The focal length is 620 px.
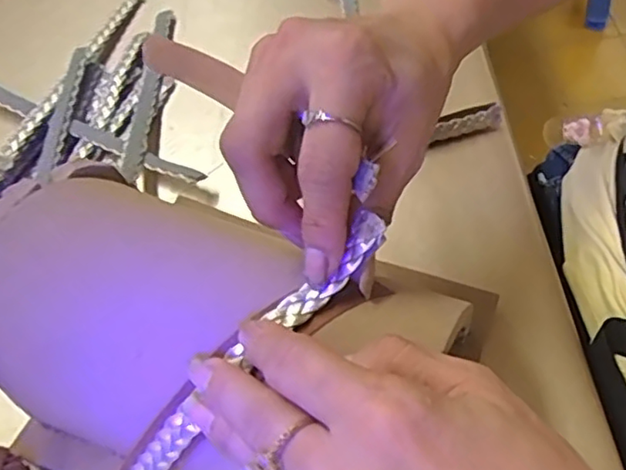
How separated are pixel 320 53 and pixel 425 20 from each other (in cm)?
7.1

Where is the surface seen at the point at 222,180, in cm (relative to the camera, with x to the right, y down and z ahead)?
(-5.5, -3.5, 41.3)

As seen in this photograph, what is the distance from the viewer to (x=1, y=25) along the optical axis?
1.782ft

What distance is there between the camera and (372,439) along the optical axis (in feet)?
0.51

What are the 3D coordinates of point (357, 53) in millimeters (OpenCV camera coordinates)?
(17, -62, 212)

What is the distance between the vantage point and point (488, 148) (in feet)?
1.31

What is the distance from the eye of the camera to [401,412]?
0.16 meters

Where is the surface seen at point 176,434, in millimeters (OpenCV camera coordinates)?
(-49, 75, 238)

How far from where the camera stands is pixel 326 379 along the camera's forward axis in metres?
0.17

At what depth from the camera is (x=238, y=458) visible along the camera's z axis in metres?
0.20

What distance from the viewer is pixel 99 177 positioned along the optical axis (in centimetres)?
31.1

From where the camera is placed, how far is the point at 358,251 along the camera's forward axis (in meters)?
0.23

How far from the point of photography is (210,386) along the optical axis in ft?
0.70
